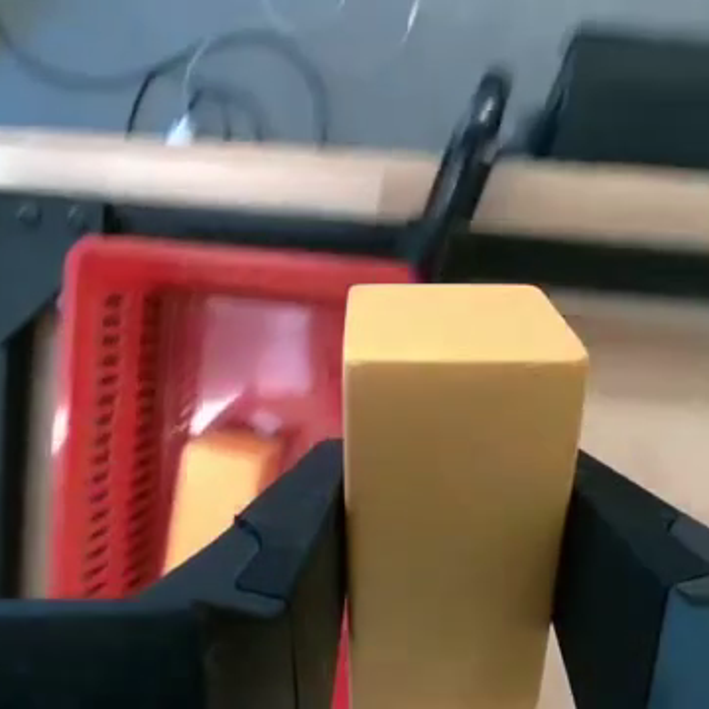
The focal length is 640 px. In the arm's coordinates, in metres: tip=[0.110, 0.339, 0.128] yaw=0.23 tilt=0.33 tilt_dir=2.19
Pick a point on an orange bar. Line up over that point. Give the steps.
Orange bar: pixel (459, 473)
Where the gripper would land: (439, 471)
Offset right in the image: about 0.005 m
Offset up in the image: about 0.006 m
Image right, in the arm's axes = (cos(yaw), sin(yaw)) = (cos(0.23), sin(0.23)) = (0.974, 0.228)
Image up, in the arm's axes = (-sin(yaw), cos(yaw)) = (-0.228, 0.974)
Move = offset right * image right + offset up * image up = 0.005 * (0.974, 0.228) + 0.006 * (-0.228, 0.974) = (0.004, 0.007) m
Target = tip + move = (0.110, 0.339) + (0.004, 0.007) = (0.114, 0.346) m
Length of the move = sqrt(0.004^2 + 0.007^2) = 0.008 m
Lined up before the move (within 0.02 m)? 0.008 < 0.02, so yes
